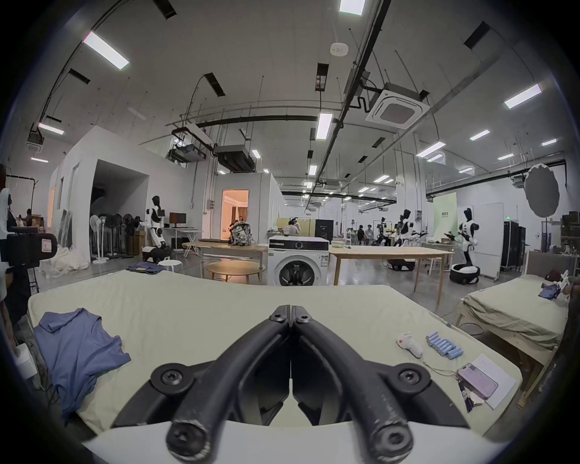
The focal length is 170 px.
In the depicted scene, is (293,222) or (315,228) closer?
(293,222)

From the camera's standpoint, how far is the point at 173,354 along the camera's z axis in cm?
36.0

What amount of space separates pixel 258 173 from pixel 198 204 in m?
2.666

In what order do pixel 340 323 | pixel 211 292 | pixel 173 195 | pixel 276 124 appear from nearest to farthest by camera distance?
pixel 340 323 < pixel 211 292 < pixel 173 195 < pixel 276 124

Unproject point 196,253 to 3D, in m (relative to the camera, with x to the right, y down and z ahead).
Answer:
(-2.931, 0.670, 4.849)

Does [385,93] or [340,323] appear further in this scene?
[385,93]

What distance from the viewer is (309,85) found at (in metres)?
4.024

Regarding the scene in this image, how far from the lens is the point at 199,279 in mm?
1112

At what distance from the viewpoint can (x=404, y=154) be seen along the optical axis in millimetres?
5593

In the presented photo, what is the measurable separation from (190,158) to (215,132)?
142.1 cm

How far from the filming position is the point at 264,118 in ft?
12.552

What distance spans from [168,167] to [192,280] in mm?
5721

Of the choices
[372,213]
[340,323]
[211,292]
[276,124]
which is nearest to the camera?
[340,323]

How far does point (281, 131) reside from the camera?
22.986 ft

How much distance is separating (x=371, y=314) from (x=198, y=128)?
16.501 ft

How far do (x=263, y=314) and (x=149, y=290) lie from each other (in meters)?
0.688

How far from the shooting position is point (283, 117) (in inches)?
149.13

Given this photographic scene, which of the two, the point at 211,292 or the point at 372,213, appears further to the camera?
the point at 372,213

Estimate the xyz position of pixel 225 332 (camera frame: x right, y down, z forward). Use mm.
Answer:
(-242, 377, 544)

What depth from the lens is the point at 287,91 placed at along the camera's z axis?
4333 millimetres

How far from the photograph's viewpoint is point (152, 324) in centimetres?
46.4

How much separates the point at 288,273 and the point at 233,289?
2.482 ft

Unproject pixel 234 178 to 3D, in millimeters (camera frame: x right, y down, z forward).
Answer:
(-2310, -2249, 6685)
